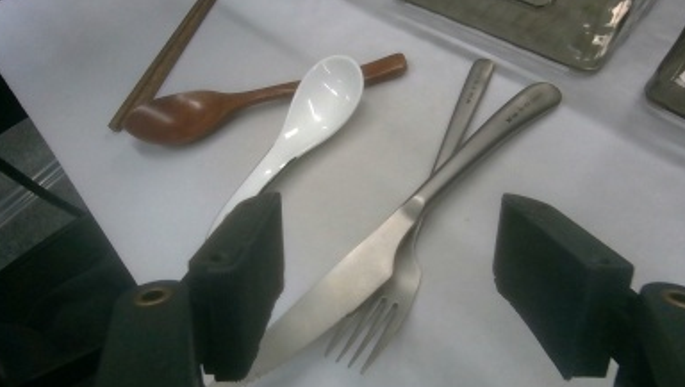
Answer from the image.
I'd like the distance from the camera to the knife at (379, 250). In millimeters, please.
Approx. 179 millimeters.

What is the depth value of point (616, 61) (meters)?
Approx. 0.214 meters.

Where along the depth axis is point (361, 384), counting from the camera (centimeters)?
Approx. 16.7 centimeters.

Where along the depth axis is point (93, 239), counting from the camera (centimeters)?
Approx. 36.2 centimeters.

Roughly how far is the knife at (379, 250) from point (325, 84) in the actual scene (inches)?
Approx. 4.2 inches.

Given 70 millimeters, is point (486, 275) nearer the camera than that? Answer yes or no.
No.

